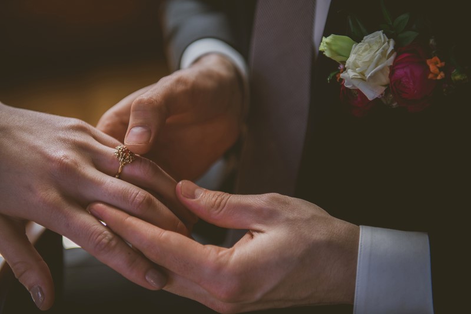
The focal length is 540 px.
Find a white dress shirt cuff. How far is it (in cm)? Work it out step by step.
Position in the image: (213, 49)
Edges: (185, 49), (245, 60)
Span in pixels = sqrt((245 - 185)**2 + (60 - 49)**2) = 61 px
Physical span ~ 6.4 cm
Depth = focal length * physical span / span in pixels = 540 * 6.4 / 61 = 56.7 cm
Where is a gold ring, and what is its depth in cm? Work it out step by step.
Position in the image: (123, 157)
Edges: (118, 178), (125, 146)
Span in pixels = sqrt((125 - 118)**2 + (178 - 146)**2) = 33 px
Physical span ~ 2.5 cm
Depth = focal length * physical span / span in pixels = 540 * 2.5 / 33 = 40.9 cm
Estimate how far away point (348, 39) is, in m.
0.357
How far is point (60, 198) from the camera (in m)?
0.379
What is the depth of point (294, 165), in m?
0.476
